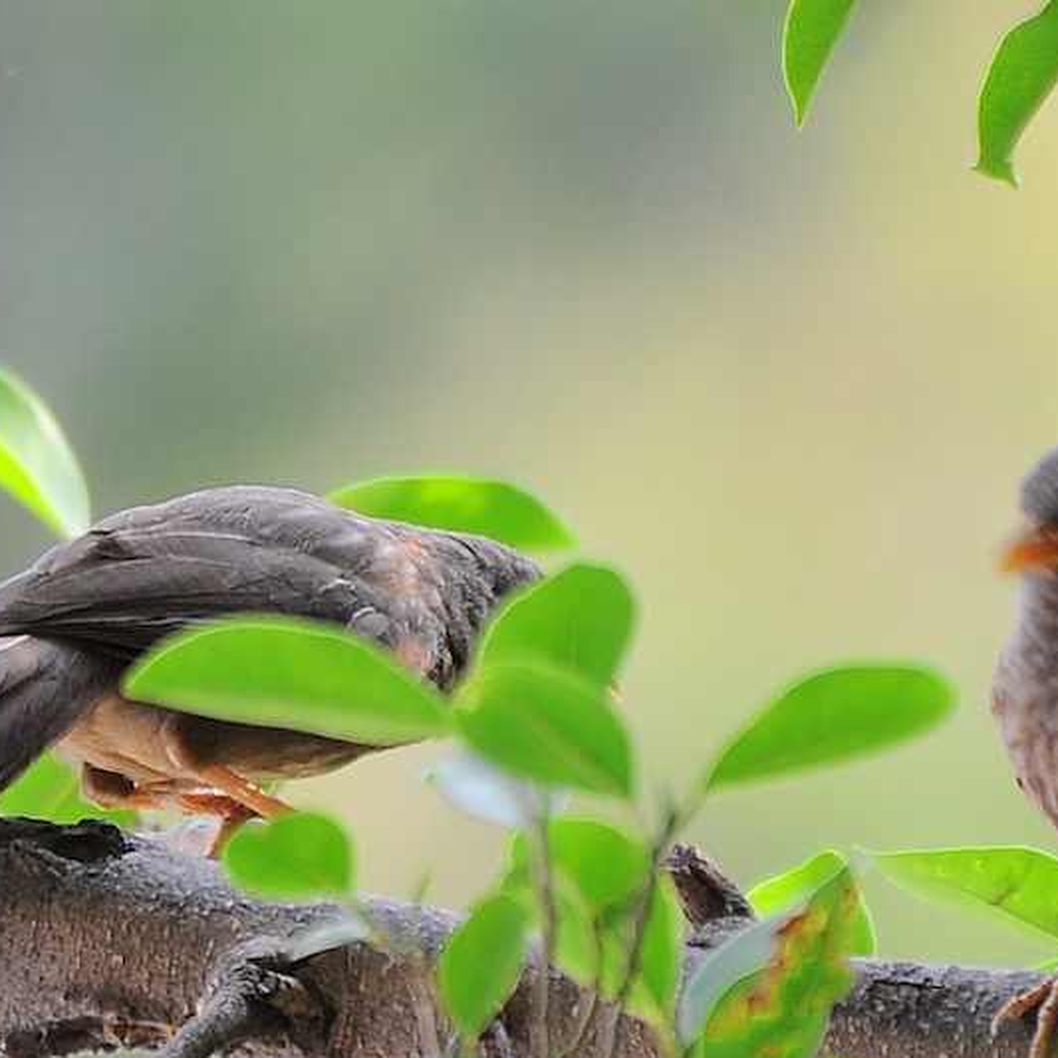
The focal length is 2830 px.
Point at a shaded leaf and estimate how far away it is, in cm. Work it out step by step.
Position in the image: (290, 679)
Edge pixels: (135, 663), (445, 703)
Span in the image = sqrt((445 - 135)**2 + (703 - 663)**2) = 313 px
True span ~ 6.4 cm
Depth = focal length * true span / span in the image = 2830 * 6.4 / 313 = 57.9 cm
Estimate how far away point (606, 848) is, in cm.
61.6
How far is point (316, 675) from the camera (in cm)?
58.3
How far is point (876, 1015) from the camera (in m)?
0.80
